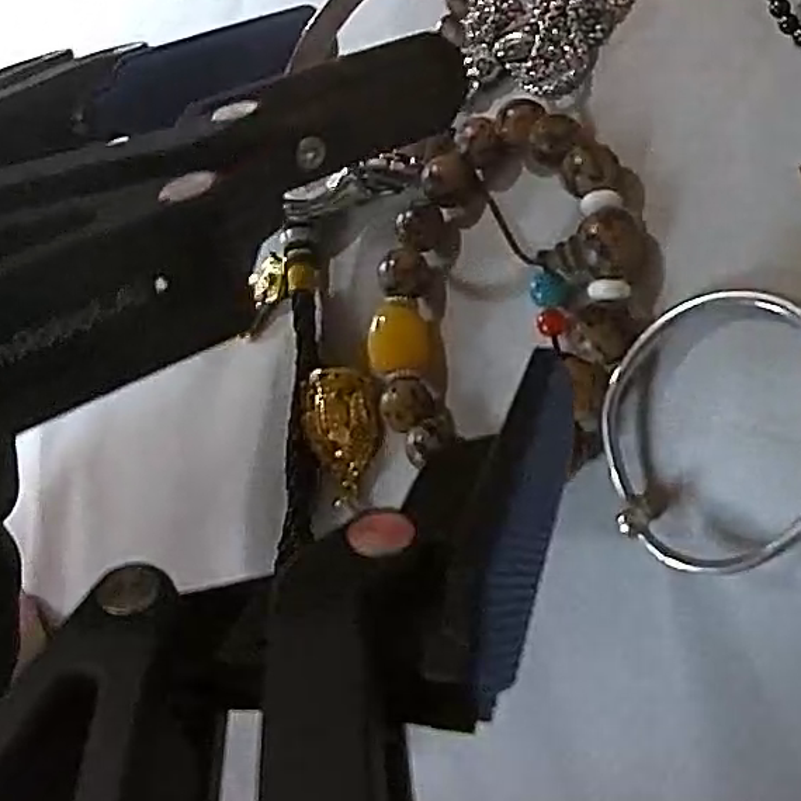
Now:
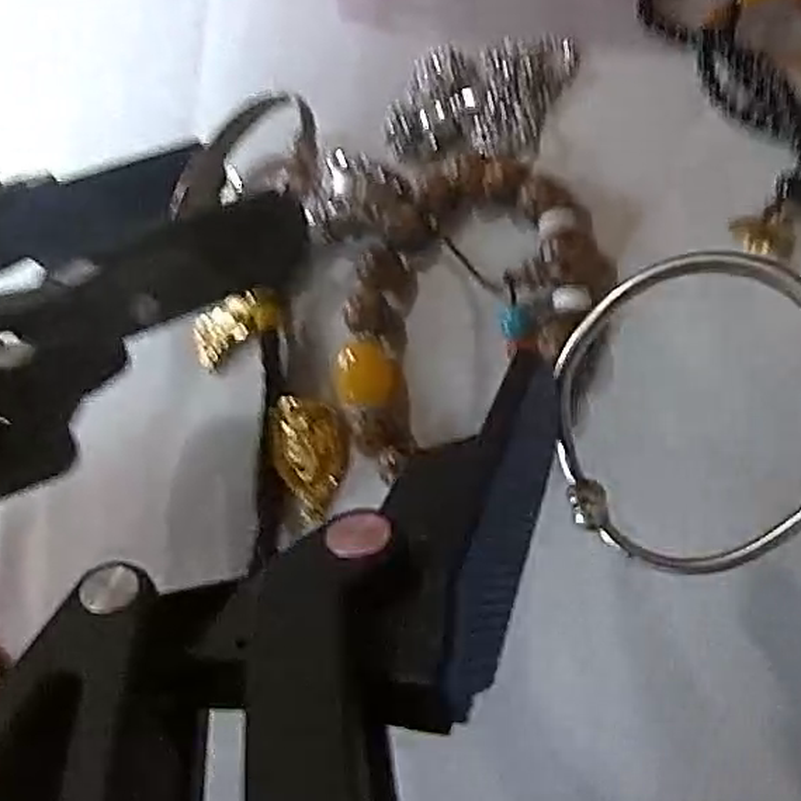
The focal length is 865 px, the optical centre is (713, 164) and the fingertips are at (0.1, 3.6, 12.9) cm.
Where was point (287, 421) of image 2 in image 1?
[320, 394]
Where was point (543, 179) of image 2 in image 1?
[590, 136]
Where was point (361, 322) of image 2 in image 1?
[398, 284]
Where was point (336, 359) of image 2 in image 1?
[371, 324]
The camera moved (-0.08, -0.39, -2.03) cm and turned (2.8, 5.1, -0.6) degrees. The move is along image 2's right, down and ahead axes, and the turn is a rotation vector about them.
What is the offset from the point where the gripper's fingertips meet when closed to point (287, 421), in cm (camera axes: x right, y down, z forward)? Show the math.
Same point in image 1: (320, 394)
Lens distortion: too large to triangulate
Depth ≈ 18.5 cm
Right of the camera ≈ -10.3 cm
Down from the camera ≈ 6.3 cm
Offset = (right, down, depth) - fingertips = (-10.3, 6.3, 18.5) - (0.1, 3.6, 12.9) = (-10.4, 2.7, 5.6) cm
If I closed now, would that point be between the fingertips? no
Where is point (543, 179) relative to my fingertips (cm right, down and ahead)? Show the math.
Same point in image 1: (590, 136)
Lens distortion: too large to triangulate
Depth ≈ 18.5 cm
Right of the camera = (x - centre x) * depth / focal length = (543 - 713) * 18.5 / 865 = -3.6 cm
Down from the camera = (y - centre y) * depth / focal length = (179 - 164) * 18.5 / 865 = 0.3 cm
Offset = (right, down, depth) - fingertips = (-3.6, 0.3, 18.5) - (0.1, 3.6, 12.9) = (-3.7, -3.3, 5.6) cm
If I closed now, would that point be between the fingertips? no
